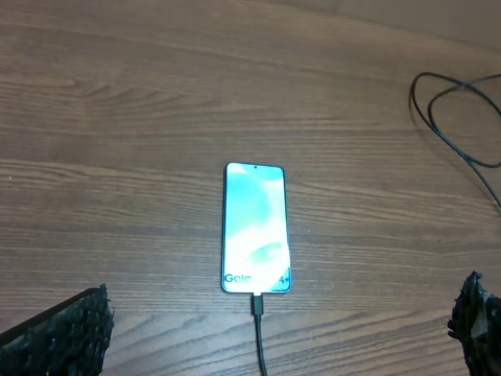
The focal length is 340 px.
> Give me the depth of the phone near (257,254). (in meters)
It's 0.377 m away.
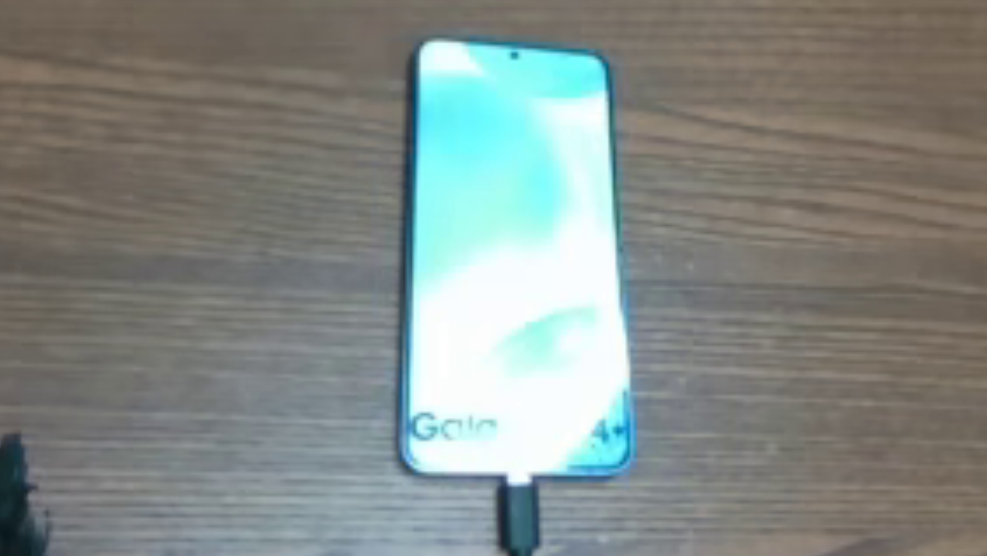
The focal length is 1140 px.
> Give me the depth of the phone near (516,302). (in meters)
It's 0.385 m away.
